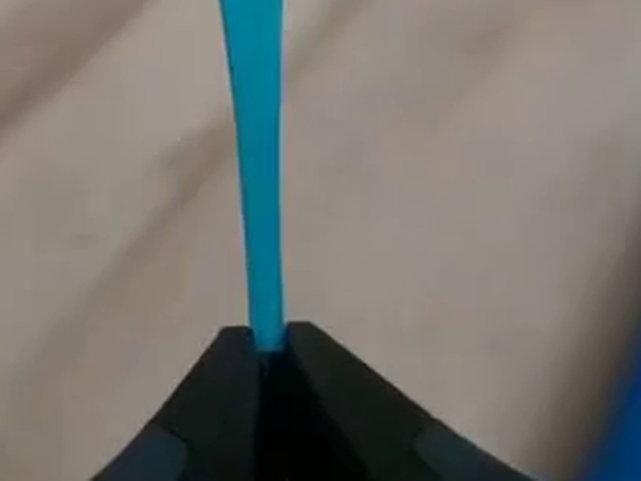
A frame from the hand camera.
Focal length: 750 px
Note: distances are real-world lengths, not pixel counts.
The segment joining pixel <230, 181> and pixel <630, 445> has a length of 0.152 meters.
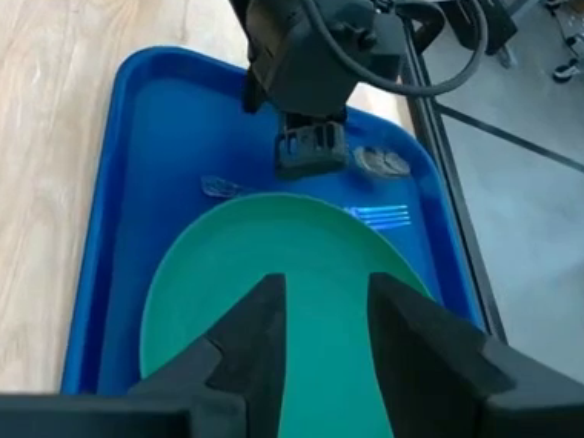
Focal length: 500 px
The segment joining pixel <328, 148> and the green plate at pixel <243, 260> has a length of 0.108 meters.
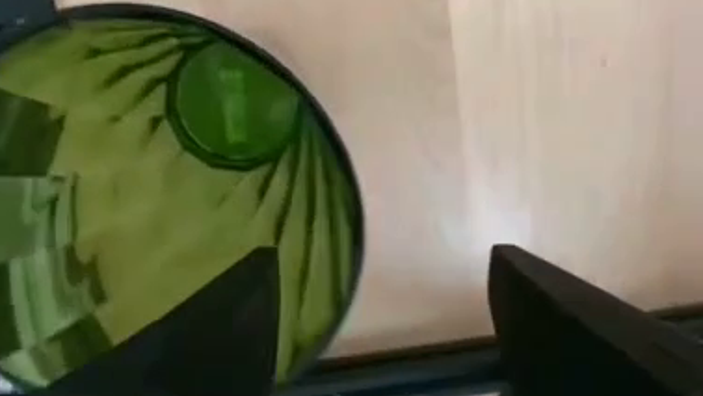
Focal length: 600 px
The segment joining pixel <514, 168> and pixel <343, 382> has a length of 0.135 meters.
